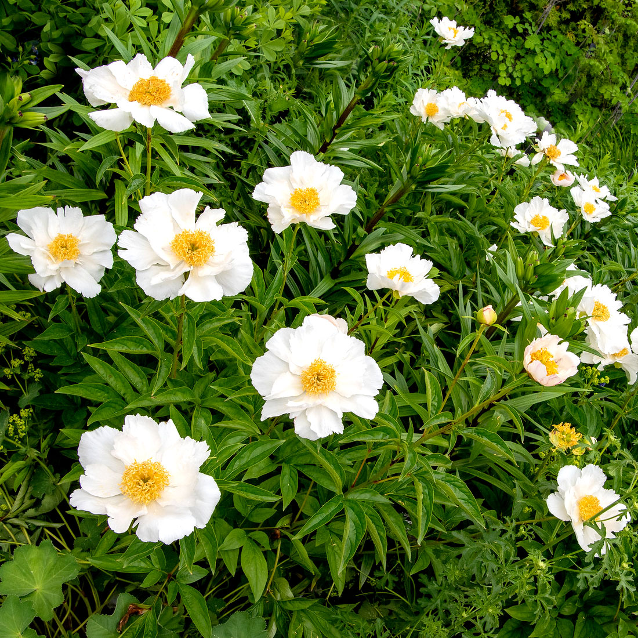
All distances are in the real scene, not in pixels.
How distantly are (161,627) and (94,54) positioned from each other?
2270 mm

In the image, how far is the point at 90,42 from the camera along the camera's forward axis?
2.30 metres

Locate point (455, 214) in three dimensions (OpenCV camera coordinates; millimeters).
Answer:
(787, -606, 3121)

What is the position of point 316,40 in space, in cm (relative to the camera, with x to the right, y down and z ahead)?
(-1, -133, 259)

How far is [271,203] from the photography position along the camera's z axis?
69.0 inches

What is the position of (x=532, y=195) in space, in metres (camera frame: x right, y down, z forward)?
(1.35, -0.78, 3.41)

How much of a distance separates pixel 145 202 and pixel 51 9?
5.25ft

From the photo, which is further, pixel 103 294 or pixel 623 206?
pixel 623 206

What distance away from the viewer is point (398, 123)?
10.6 ft

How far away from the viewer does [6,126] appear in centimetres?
145

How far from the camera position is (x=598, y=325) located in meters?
2.04

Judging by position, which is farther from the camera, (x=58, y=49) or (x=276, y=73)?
(x=276, y=73)

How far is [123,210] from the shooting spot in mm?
1846

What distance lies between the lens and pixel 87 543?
1.69 m

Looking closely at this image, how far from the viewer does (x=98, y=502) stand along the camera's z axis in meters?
1.19

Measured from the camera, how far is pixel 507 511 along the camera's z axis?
6.91 feet

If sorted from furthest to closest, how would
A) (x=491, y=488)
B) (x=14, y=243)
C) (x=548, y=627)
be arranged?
(x=491, y=488)
(x=548, y=627)
(x=14, y=243)

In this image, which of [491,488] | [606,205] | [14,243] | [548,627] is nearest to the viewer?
[14,243]

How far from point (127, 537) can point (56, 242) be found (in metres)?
0.86

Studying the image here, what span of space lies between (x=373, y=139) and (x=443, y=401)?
5.02ft

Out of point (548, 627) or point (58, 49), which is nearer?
point (548, 627)

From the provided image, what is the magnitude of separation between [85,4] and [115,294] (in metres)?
1.58

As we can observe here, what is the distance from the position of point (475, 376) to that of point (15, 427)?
170cm
